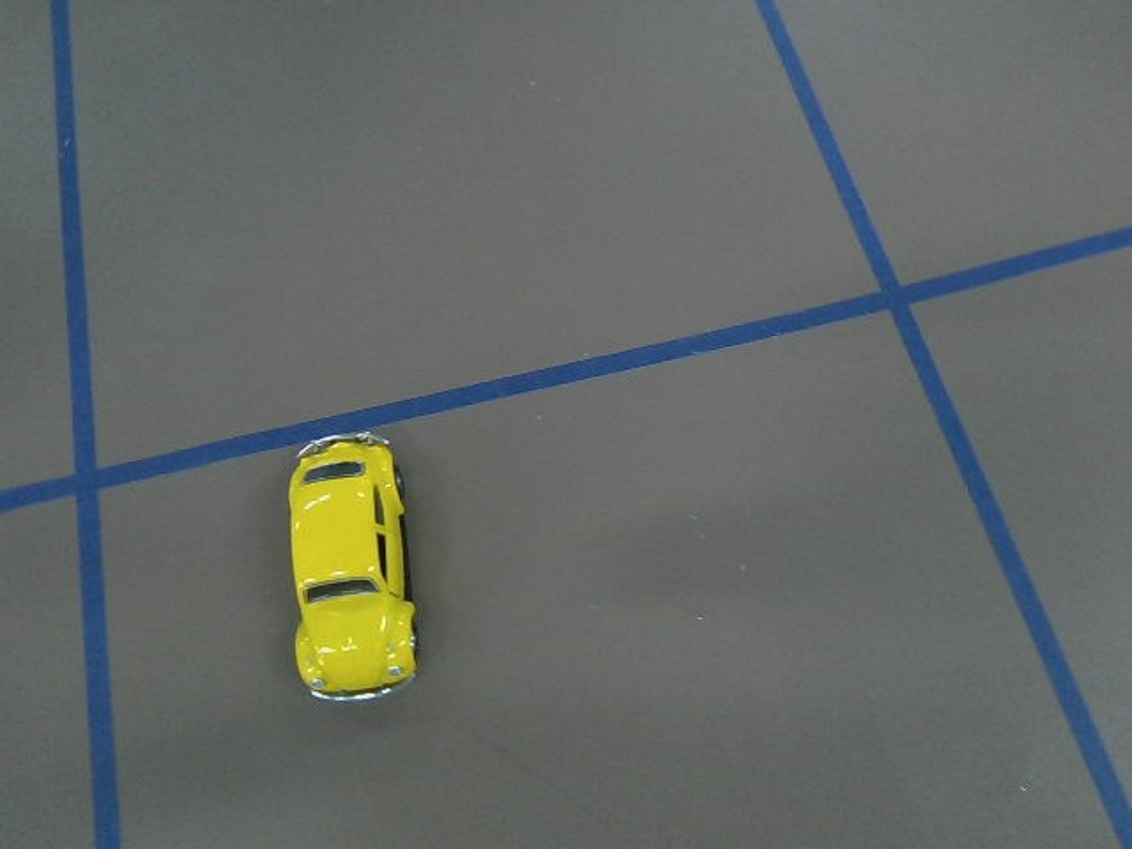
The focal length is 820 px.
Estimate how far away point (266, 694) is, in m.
0.337
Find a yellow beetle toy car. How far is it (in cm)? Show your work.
Position in the image: (356, 637)
Endpoints: (346, 436), (358, 698)
Apparent span = sqrt((358 - 346)^2 + (698 - 436)^2) = 262 px
True span ≈ 11.0 cm
Distance from the camera = focal length * true span / apparent span = 820 * 11.0 / 262 = 34.4 cm
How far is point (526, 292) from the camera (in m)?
0.399
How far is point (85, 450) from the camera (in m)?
0.376
